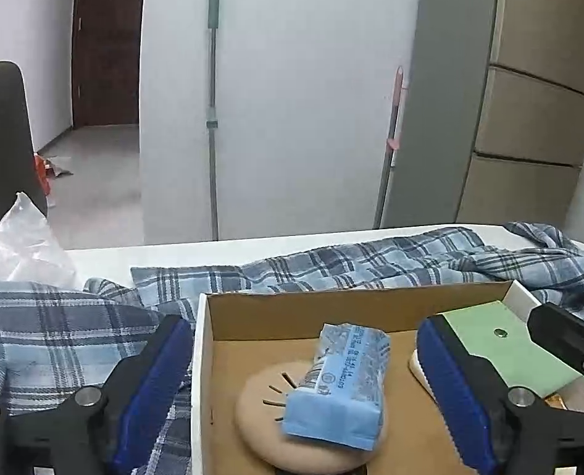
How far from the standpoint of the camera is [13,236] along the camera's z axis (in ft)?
0.783

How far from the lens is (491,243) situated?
16.57 inches

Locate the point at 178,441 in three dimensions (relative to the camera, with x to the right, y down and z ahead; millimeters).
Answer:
(-61, 109, 176)

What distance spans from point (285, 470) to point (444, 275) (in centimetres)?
22.8

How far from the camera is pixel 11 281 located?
0.577ft

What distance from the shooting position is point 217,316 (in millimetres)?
231

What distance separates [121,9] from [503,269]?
12.790 ft

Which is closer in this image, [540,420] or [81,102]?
[540,420]

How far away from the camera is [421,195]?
1236 mm

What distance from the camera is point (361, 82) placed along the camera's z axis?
1.246 m

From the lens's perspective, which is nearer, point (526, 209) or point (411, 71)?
point (526, 209)

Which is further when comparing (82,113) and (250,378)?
(82,113)

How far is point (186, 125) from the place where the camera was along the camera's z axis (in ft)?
3.932

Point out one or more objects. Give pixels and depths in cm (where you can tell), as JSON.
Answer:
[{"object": "green snap pouch", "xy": [510, 346], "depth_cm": 20.1}, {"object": "clear plastic bag", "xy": [10, 248]}, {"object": "cardboard box", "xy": [355, 306], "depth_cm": 24.7}, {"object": "blue tissue pack", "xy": [340, 390], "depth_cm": 15.1}, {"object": "fridge", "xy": [528, 50], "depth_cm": 78.6}]

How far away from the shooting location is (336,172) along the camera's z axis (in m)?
1.392

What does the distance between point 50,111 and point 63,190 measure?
1.276 metres

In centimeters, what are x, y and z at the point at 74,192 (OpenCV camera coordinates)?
(-140.8, -27.4, 215.1)

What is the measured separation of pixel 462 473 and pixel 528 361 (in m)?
0.078
